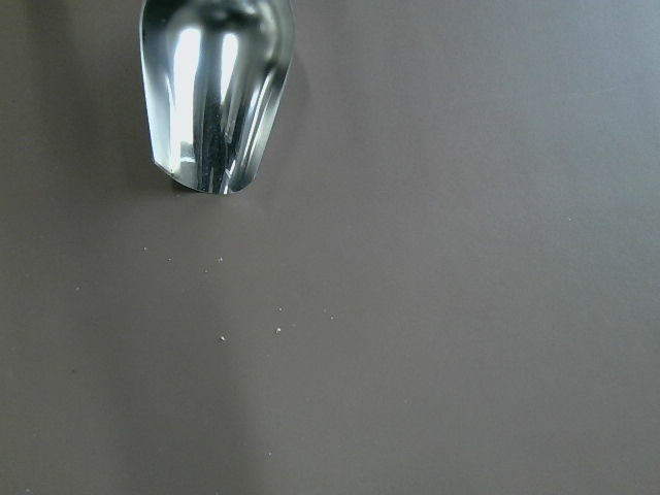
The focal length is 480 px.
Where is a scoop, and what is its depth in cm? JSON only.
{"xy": [217, 93], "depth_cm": 31.2}
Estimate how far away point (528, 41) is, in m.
0.341
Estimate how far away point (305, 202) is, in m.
0.337
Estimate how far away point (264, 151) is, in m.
0.336
